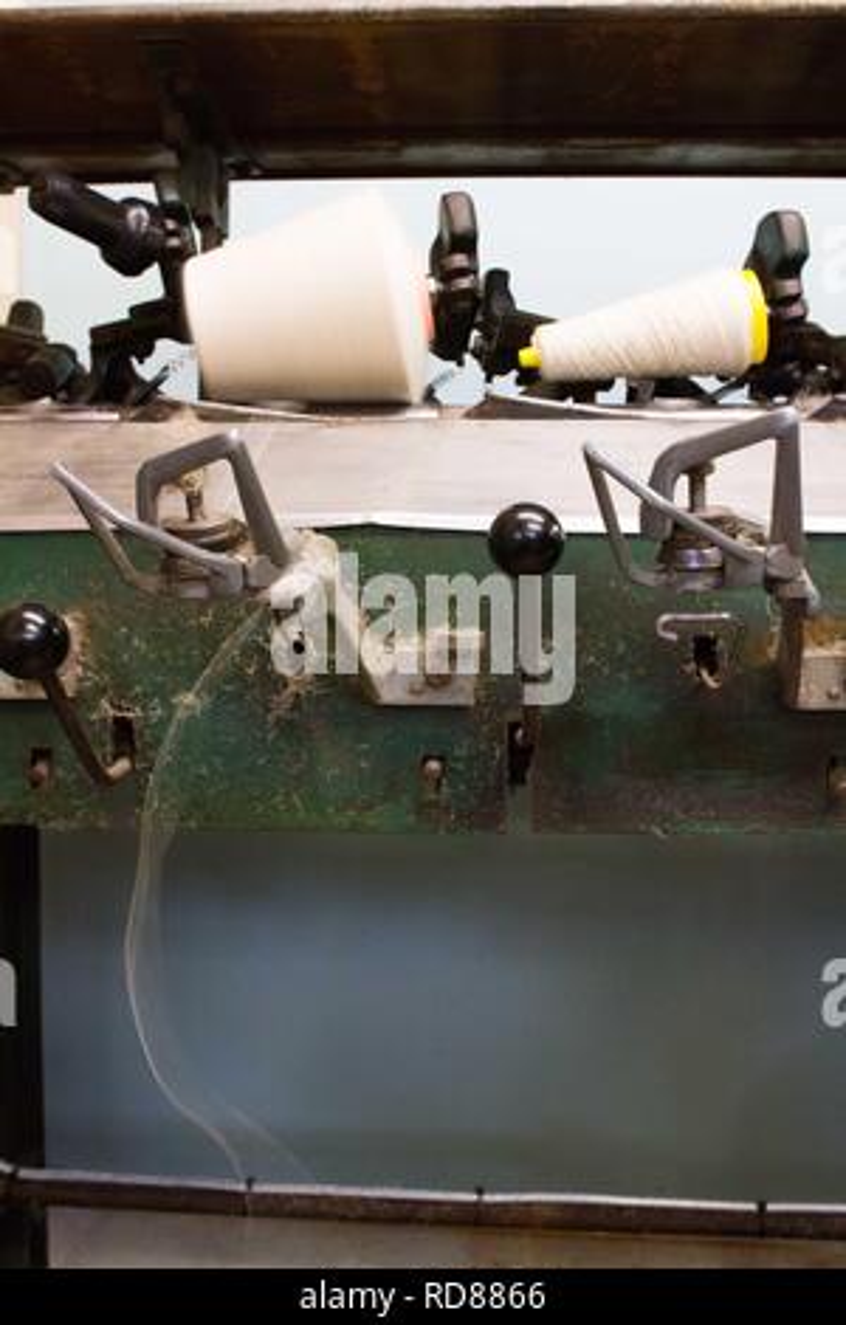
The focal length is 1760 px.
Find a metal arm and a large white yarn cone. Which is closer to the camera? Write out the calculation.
Metal arm: at (703, 528), depth ≈ 100.4 cm
Large white yarn cone: at (314, 311), depth ≈ 123.8 cm
Depths: 100.4 < 123.8
Answer: metal arm
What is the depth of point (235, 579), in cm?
103.6
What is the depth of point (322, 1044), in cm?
174.4
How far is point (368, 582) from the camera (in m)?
1.106
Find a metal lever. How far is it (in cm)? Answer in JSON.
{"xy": [181, 548], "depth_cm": 101.7}
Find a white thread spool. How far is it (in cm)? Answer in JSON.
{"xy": [661, 334], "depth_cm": 126.6}
